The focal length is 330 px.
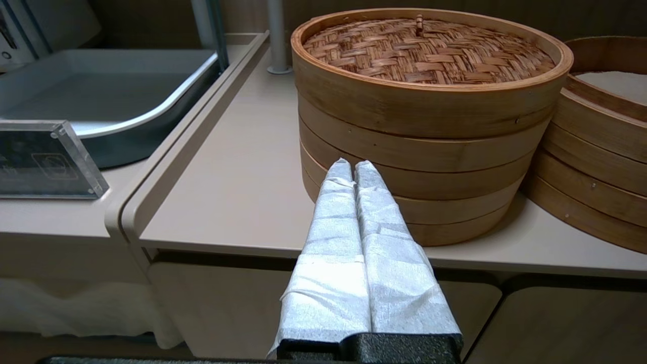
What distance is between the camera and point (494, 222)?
1.124 ft

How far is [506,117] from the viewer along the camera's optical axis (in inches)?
10.09

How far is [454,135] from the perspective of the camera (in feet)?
0.851

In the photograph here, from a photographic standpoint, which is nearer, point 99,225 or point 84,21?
point 99,225

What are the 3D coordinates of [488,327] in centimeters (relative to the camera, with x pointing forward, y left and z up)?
(39.6, -20.0, -17.3)

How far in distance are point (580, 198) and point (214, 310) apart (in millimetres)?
444

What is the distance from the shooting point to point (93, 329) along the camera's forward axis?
0.732 m

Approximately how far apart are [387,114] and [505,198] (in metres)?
0.163

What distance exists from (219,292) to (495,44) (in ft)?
1.361

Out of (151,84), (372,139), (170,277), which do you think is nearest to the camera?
(372,139)

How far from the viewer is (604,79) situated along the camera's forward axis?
40.5 centimetres

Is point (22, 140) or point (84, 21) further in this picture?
point (84, 21)

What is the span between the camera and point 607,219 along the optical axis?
1.048 ft

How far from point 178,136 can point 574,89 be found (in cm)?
46.1

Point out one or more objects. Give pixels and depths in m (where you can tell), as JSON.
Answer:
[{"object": "bench", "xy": [238, 202], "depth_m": 0.380}, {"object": "bamboo steamer lid", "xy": [429, 47]}]

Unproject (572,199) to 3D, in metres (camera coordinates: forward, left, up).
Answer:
(0.335, -0.256, -0.014)

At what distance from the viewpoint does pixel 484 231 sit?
13.54 inches

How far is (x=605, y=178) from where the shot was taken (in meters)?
0.304
